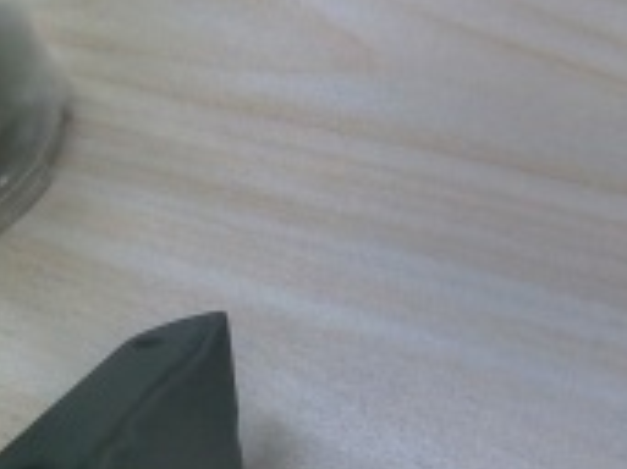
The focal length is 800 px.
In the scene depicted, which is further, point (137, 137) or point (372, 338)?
point (137, 137)

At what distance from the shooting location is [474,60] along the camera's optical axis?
14.2cm

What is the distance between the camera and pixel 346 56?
148mm

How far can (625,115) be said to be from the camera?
13.0cm

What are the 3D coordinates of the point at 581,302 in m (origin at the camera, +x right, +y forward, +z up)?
(0.040, 0.113, -0.010)

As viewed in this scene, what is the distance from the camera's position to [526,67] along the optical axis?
5.49 inches

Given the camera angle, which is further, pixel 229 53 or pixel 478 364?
pixel 229 53

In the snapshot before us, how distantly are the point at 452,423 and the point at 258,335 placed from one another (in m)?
0.032

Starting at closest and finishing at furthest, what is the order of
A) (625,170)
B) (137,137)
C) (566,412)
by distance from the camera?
(566,412) → (625,170) → (137,137)

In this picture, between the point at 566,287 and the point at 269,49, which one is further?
the point at 269,49

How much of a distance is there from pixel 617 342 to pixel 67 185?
92mm

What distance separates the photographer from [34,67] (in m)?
0.149

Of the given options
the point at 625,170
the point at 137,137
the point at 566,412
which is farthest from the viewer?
the point at 137,137

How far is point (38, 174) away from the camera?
14.3 centimetres

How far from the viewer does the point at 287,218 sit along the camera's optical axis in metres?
0.131

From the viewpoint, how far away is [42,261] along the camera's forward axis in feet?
0.441

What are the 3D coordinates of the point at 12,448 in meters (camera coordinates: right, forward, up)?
(-0.024, 0.069, -0.018)

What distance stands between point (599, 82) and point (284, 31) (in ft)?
0.191

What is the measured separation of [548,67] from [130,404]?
0.097 meters

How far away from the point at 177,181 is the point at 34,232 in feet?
0.077

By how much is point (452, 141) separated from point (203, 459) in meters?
0.071

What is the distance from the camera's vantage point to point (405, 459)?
4.14 inches

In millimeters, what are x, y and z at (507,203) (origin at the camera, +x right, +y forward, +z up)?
(31, 125, 5)
